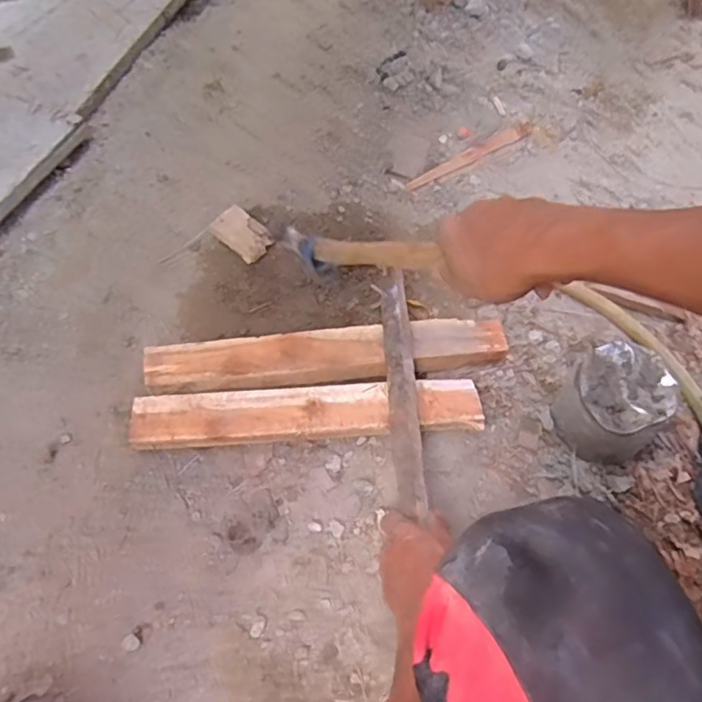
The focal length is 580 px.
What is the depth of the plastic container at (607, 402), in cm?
68.9
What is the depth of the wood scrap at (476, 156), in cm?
98.2
